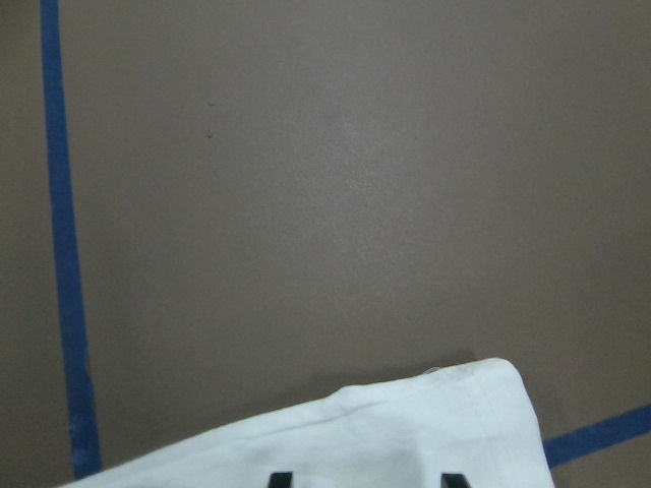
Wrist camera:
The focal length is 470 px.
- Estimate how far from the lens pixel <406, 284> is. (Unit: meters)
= 0.216
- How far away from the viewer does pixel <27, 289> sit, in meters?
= 0.204
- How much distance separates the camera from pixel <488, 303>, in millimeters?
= 214
